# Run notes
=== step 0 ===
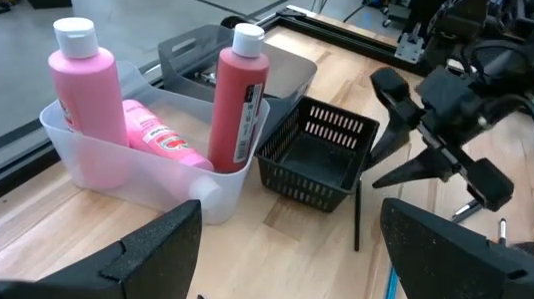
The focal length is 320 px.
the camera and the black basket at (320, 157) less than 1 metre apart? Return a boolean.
true

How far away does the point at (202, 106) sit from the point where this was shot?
0.393 metres

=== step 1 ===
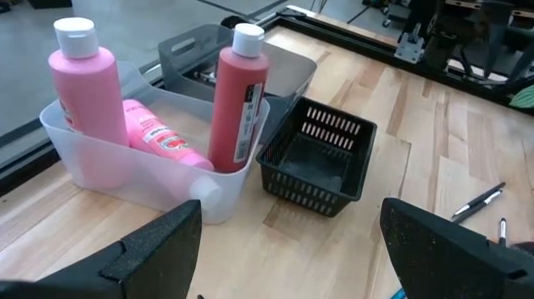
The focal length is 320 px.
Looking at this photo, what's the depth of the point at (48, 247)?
0.280 metres

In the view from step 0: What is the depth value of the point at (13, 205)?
0.303 metres

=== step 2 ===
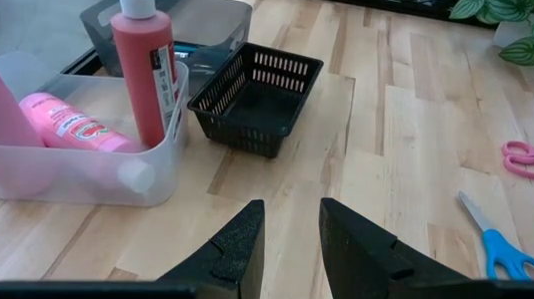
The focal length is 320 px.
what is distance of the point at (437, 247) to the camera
0.305 metres

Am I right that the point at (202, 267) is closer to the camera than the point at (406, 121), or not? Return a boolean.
true

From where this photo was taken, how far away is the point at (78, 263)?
0.271 metres

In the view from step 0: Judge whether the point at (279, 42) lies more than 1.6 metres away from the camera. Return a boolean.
false

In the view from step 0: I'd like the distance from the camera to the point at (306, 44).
0.737 metres

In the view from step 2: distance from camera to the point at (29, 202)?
0.306 metres

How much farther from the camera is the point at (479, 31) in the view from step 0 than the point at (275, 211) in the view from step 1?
0.260 metres

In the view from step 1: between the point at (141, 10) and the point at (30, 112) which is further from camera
the point at (141, 10)

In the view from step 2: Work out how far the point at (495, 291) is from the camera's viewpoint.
0.035 metres

